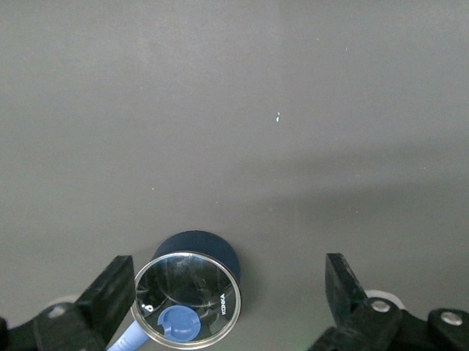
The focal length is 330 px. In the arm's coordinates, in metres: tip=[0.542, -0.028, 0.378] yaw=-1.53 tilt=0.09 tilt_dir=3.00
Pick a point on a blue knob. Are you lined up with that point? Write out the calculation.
Blue knob: at (180, 323)
Going straight down, the gripper lands at: (249, 148)
Offset right in the picture ≈ -0.101 m
Offset up in the picture ≈ -0.236 m
Picture right, in the arm's axes = (cos(yaw), sin(yaw)) = (cos(-1.53), sin(-1.53)) = (0.041, -0.999)
Picture up, in the arm's axes = (-sin(yaw), cos(yaw)) = (0.999, 0.041)
Move = offset right × picture right + offset up × picture up = -0.101 × (0.041, -0.999) + (-0.236) × (0.999, 0.041) = (-0.240, 0.091) m
Target = tip + move = (0.542, -0.028) + (-0.240, 0.091) = (0.302, 0.063) m
Length of the move = √((-0.240)² + 0.091²) = 0.257 m
Lined up (within 0.02 m)? 0.257 ≥ 0.02, so no
